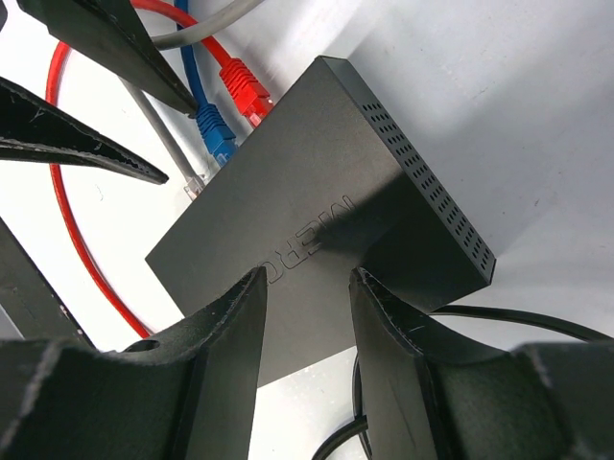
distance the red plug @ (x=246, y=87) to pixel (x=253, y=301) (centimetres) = 9.3
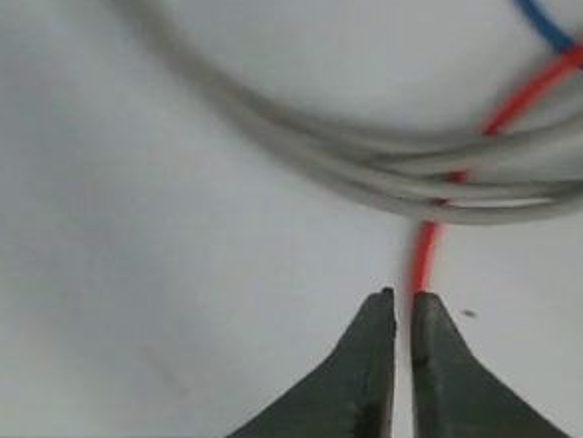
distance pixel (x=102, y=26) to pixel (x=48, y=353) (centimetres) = 12.3
